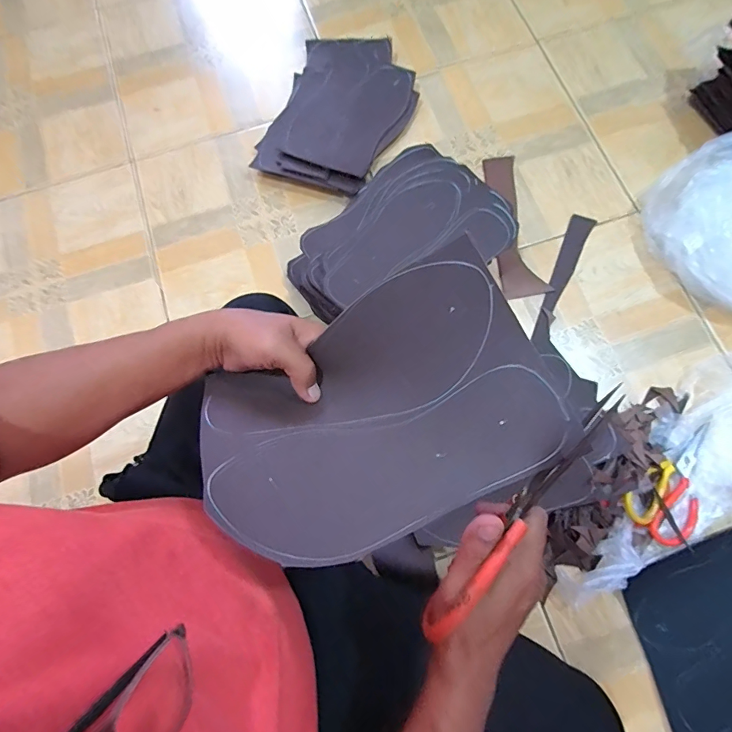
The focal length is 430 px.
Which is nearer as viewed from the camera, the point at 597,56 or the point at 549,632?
the point at 549,632

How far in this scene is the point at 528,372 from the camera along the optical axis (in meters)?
0.30

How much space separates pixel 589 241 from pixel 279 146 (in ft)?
1.81

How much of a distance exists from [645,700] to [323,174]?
88.3cm

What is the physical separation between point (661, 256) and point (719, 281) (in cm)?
8.9

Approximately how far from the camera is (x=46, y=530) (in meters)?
0.24

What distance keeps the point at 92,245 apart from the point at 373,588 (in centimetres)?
70.6

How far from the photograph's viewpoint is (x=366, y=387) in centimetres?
35.0

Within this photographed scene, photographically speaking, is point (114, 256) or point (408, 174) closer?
point (408, 174)

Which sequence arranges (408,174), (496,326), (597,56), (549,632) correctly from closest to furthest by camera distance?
(496,326) → (549,632) → (408,174) → (597,56)

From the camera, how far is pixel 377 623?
0.43 metres

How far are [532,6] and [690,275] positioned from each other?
0.63 metres

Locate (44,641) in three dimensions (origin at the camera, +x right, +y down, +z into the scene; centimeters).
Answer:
(-14.3, 12.3, 19.0)

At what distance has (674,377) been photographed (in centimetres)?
63.6

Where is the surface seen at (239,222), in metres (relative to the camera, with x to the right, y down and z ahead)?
(-0.221, -0.250, 0.743)

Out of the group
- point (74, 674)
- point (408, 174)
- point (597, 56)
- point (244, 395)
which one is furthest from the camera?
point (597, 56)

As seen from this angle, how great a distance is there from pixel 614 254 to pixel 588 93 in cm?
33.0

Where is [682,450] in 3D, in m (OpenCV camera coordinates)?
(0.444, 0.119, 0.599)

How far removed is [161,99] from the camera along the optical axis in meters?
0.80

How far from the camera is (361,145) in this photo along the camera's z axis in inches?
29.38

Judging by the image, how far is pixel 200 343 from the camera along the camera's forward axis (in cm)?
36.3

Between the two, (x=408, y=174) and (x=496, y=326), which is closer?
(x=496, y=326)

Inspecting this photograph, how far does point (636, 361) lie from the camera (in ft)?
2.13
